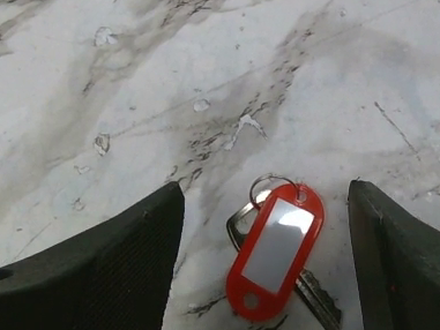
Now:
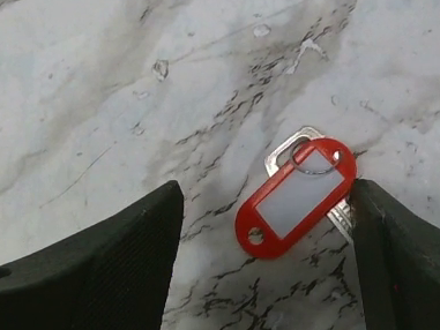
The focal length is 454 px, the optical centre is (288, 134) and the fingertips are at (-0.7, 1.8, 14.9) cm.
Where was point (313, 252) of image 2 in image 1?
out of view
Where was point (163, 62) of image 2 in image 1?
[104, 136]
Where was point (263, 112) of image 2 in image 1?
[202, 188]
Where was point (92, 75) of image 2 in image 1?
[34, 148]
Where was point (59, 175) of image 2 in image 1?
out of view
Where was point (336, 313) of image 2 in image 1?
out of view
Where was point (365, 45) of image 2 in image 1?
[301, 121]
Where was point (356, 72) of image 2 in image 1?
[292, 148]
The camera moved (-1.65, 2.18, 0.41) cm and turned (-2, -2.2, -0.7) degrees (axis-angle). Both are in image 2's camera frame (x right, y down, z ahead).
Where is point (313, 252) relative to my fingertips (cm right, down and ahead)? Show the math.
Same point in image 1: out of view, so can't triangulate
Depth: about 15.2 cm
Right of the camera = (x - centre x) * depth / focal length = (313 - 288) * 15.2 / 454 = 0.8 cm
Down from the camera = (y - centre y) * depth / focal length = (252 - 134) * 15.2 / 454 = 4.0 cm
Offset = (right, down, depth) - fingertips = (0.8, 4.0, 15.2) - (-0.7, 1.8, 14.9) = (1.5, 2.2, 0.3) cm
Between the fingers? maybe
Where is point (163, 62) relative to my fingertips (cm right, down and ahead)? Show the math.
Same point in image 1: (104, 136)
Lens distortion: small
Without the rotation = (104, 136) rotated by (2, 2.2, 0.7) degrees = (124, 118)
Shift in y = 118 - 62 = 56 px
Pixels from centre = 118 - 134 = -16 px
Depth = (focal length * move down - pixels from centre * move ahead) / shift = (454 * 2.18 - (-16) * 0.41) / 56 = (989.72 - (-6.56)) / 56 = 996.28 / 56 = 17.8 cm
Right of the camera = (x - centre x) * depth / focal length = (163 - 288) * 17.8 / 454 = -4.9 cm
Down from the camera = (y - centre y) * depth / focal length = (62 - 134) * 17.8 / 454 = -2.8 cm
Offset = (right, down, depth) - fingertips = (-4.9, -2.8, 17.8) - (-0.7, 1.8, 14.9) = (-4.2, -4.6, 2.9) cm
Between the fingers? no
